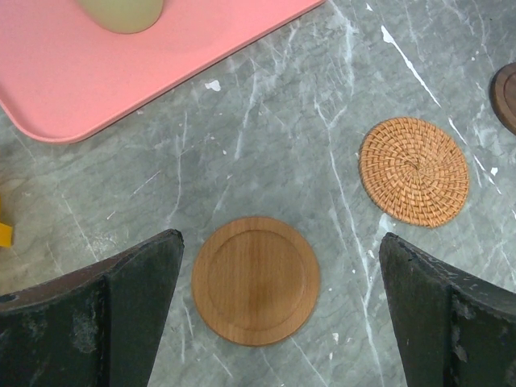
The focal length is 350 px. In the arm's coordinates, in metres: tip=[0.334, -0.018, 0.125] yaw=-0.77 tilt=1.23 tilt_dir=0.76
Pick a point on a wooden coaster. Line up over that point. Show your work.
Wooden coaster: pixel (255, 272)
Spot straight below the gripper: (265, 269)
Gap right in the picture ≈ -0.007 m
Gap up in the picture ≈ -0.001 m
Picture right, in the arm's axes = (cos(yaw), sin(yaw)) = (cos(-0.77), sin(-0.77)) = (0.718, -0.696)
Picture up, in the arm's axes = (-sin(yaw), cos(yaw)) = (0.696, 0.718)
Move = gap right · picture right + gap up · picture up = -0.007 · (0.718, -0.696) + (-0.001) · (0.696, 0.718) = (-0.006, 0.004) m
Target = tip + move = (0.334, -0.018) + (-0.006, 0.004) = (0.328, -0.014) m
Length of the move = √((-0.006)² + 0.004²) = 0.007 m
Already lined up (within 0.02 m)? 0.007 < 0.02, so yes
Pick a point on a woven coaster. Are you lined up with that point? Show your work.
Woven coaster: pixel (411, 163)
Spot straight below the gripper: (265, 269)
Gap right in the picture ≈ 0.120 m
Gap up in the picture ≈ 0.093 m
Picture right, in the arm's axes = (cos(yaw), sin(yaw)) = (cos(-0.77), sin(-0.77)) = (0.718, -0.696)
Picture up, in the arm's axes = (-sin(yaw), cos(yaw)) = (0.696, 0.718)
Move = gap right · picture right + gap up · picture up = 0.120 · (0.718, -0.696) + 0.093 · (0.696, 0.718) = (0.151, -0.017) m
Target = tip + move = (0.334, -0.018) + (0.151, -0.017) = (0.485, -0.035) m
Length of the move = √(0.151² + (-0.017)²) = 0.152 m
Lined up (within 0.02 m)? 0.152 ≥ 0.02, so no
